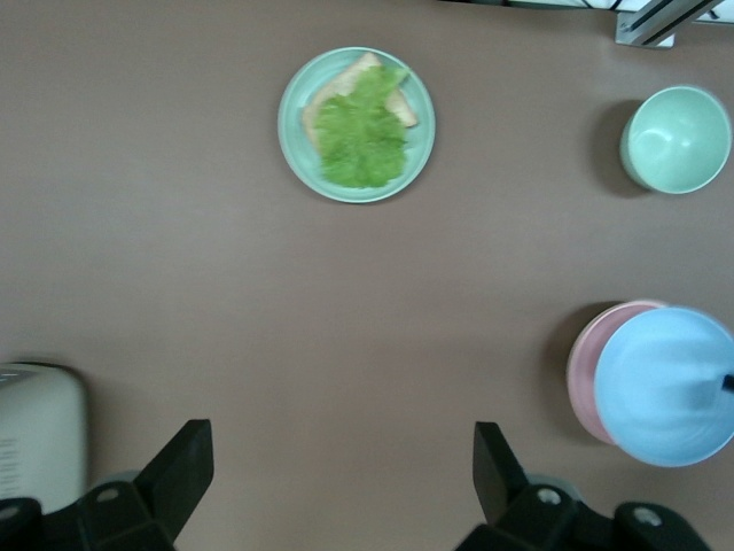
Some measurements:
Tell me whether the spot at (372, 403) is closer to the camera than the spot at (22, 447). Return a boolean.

false

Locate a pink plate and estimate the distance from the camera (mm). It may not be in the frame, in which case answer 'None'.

(588, 367), 556 mm

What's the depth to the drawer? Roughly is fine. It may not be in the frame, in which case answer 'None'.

None

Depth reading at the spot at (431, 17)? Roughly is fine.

593 mm

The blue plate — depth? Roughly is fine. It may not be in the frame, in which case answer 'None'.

519 mm

